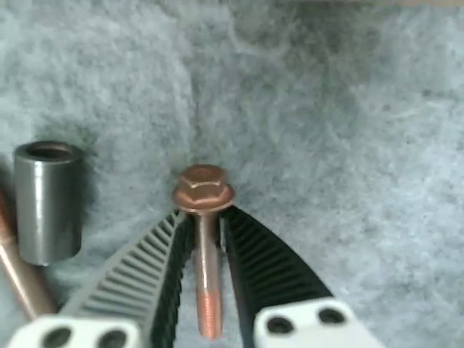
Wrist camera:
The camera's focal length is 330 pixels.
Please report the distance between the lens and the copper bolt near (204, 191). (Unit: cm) 10.9 centimeters
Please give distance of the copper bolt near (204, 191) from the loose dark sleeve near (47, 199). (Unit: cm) 5.0 centimeters
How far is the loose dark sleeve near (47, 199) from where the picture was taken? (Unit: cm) 10.6 centimeters
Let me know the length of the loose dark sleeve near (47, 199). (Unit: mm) 43 millimeters
